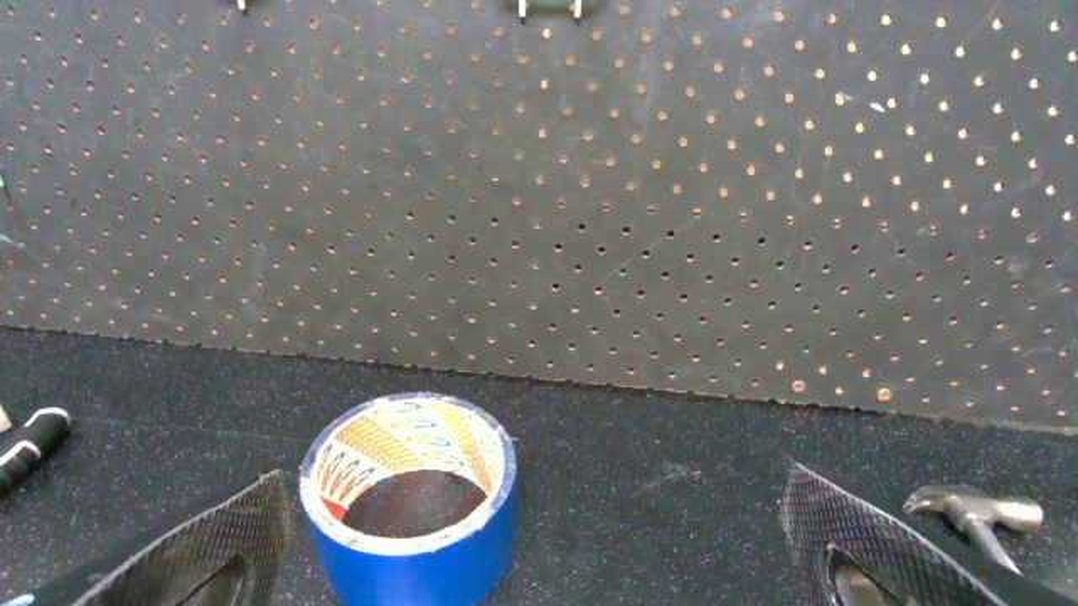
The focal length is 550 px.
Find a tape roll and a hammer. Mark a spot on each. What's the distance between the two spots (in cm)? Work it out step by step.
Tape roll: at (410, 431), depth: about 27.8 cm
Hammer: at (974, 510), depth: about 26.1 cm
Difference across the image: about 27.5 cm
Depth difference = 27.8 - 26.1 = 1.7 cm
Straight-line distance = sqrt(difference across the image^2 + depth difference^2) = sqrt(27.5^2 + 1.7^2) = 27.6 cm
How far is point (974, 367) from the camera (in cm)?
31.8
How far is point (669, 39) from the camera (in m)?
0.276
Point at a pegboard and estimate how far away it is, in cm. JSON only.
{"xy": [720, 199], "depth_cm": 30.2}
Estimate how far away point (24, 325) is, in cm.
39.6
